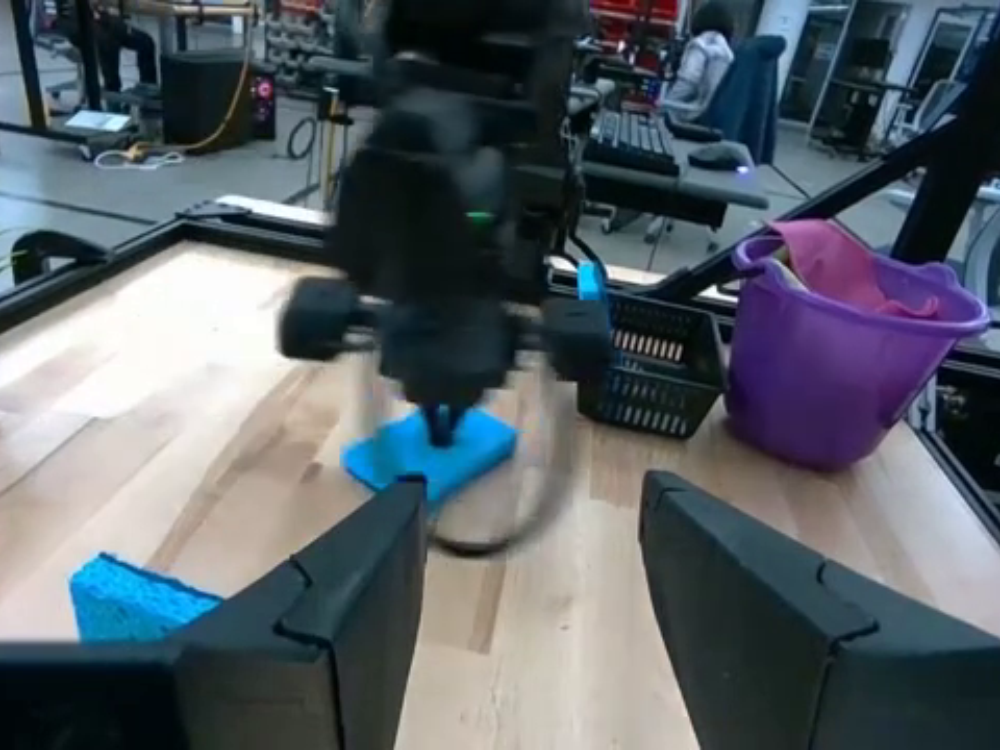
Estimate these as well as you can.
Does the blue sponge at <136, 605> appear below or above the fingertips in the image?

Below.

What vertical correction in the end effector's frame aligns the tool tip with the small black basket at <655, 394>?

0.12 m down.

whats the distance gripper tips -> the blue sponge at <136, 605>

Approx. 0.19 m.

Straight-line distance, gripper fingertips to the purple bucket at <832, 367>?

Approx. 0.40 m.

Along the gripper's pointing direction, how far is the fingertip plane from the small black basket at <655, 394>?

Approx. 0.36 m.

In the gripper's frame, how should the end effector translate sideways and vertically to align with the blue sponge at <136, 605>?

0.13 m left and 0.10 m down.

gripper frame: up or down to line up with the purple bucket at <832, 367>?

Down.

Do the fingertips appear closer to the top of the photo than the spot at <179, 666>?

Yes.

